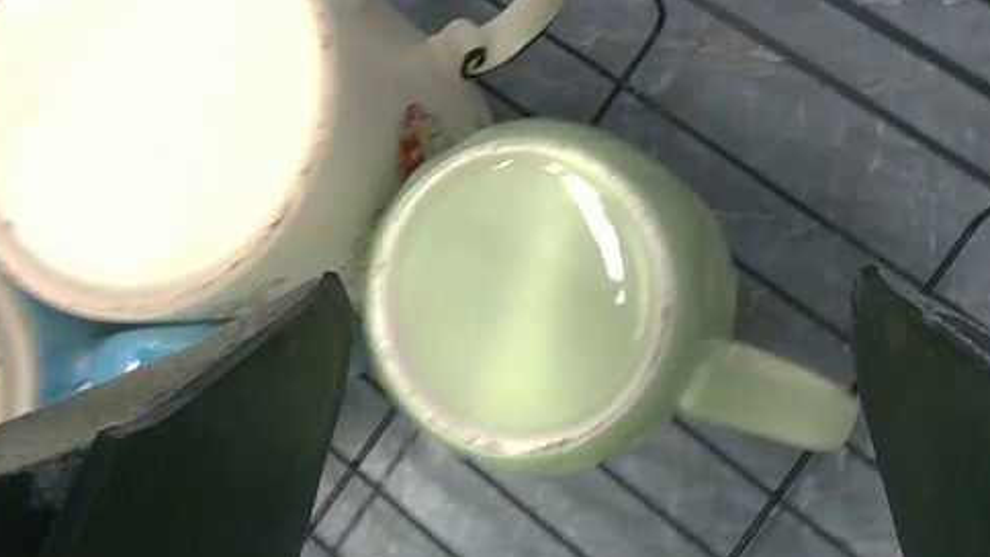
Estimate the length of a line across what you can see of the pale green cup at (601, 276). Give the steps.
Real span ≈ 7.3 cm
Opposite edges: (590, 128), (615, 452)
Apparent span = √((615 - 590)² + (452 - 128)²) = 325 px
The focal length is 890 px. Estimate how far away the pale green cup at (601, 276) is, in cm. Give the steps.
Distance = focal length · real span / apparent span = 890 · 7.3 / 325 = 20.0 cm
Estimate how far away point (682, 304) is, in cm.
19.3
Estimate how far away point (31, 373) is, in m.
0.196
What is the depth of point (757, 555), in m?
0.285
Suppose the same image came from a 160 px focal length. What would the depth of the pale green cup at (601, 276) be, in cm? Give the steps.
Distance = focal length · real span / apparent span = 160 · 7.3 / 325 = 3.6 cm
